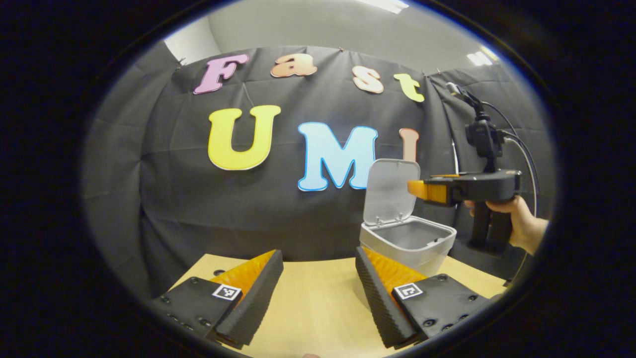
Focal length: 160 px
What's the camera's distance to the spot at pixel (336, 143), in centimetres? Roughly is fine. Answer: I'd estimate 64 cm.
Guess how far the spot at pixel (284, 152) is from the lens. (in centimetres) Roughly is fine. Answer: The spot at pixel (284, 152) sits about 63 cm away.
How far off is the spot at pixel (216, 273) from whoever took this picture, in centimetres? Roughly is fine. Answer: It's 46 cm away.
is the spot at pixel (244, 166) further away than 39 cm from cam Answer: yes
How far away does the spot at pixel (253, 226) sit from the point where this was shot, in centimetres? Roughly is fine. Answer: 61 cm, roughly.
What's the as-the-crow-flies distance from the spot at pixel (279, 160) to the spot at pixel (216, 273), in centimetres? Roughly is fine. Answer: Roughly 61 cm.
